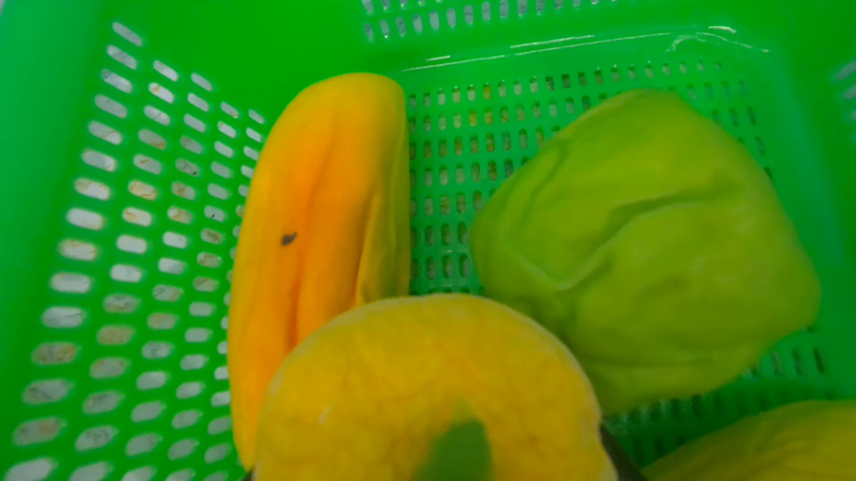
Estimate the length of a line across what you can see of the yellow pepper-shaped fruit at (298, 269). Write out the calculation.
Real size: about 5.5 cm
Edges: (234, 265), (409, 277)
Size in pixels = sqrt((409 - 234)^2 + (277 - 265)^2) = 175 px
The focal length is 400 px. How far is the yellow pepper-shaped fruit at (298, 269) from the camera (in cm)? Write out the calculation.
Distance from the camera = focal length * real size / size in pixels = 400 * 5.5 / 175 = 12.6 cm
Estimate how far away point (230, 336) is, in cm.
11.8
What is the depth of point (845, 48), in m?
0.135
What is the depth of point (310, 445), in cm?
6.2
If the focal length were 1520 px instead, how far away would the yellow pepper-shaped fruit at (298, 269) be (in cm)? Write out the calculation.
Distance from the camera = focal length * real size / size in pixels = 1520 * 5.5 / 175 = 47.8 cm
